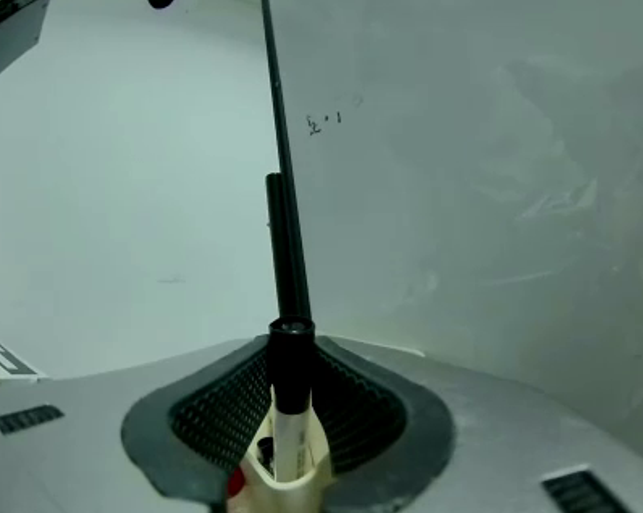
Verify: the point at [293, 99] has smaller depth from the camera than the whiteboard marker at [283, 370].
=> no
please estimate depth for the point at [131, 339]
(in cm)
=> About 96.7 centimetres from the camera.
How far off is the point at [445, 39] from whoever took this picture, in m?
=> Roughly 0.111 metres from the viewpoint.
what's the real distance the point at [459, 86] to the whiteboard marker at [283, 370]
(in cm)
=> Roughly 17.8 centimetres.
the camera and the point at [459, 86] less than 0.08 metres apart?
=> no
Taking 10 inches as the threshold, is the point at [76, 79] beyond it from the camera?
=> yes
